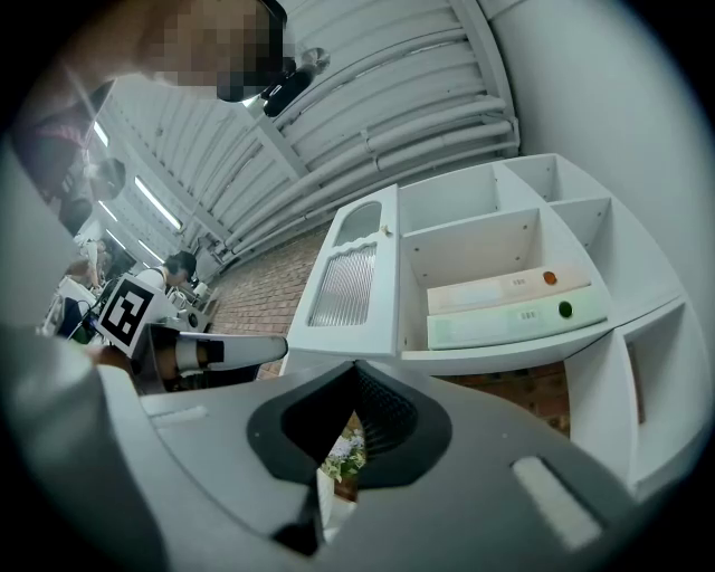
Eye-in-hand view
Query: depth of the spot at pixel <366, 173>
A. 44.1 inches
B. 80.3 inches
Result: A
Query: How far back from the lens is the spot at pixel <493, 313>?
A. 9.0 inches
B. 5.3 inches
Result: A
Query: how far away is the spot at pixel <375, 172> from the camera in this shot
A. 86.3 inches
B. 43.7 inches
Result: B
Query: What's the camera's distance to the spot at pixel <438, 236>?
A. 16.7 inches
B. 32.7 inches
Result: A
Query: How much extra depth does the spot at pixel <491, 215> have over the spot at pixel <463, 305>?
A. 1.5 inches
B. 0.7 inches
C. 3.0 inches
D. 0.3 inches
Result: C
Query: From the camera, how far is the spot at pixel <205, 335>?
A. 7.2 inches
B. 4.5 inches
Result: B
Query: Estimate the real-world distance between the spot at pixel <205, 335> and the spot at pixel <375, 172>.
A. 32.4 inches
B. 12.3 inches
C. 52.5 inches
D. 20.0 inches
Result: C
Query: Let me check the distance from the spot at pixel <493, 313> to the spot at pixel <463, 305>.
A. 1.2 inches
B. 2.1 inches
Result: B
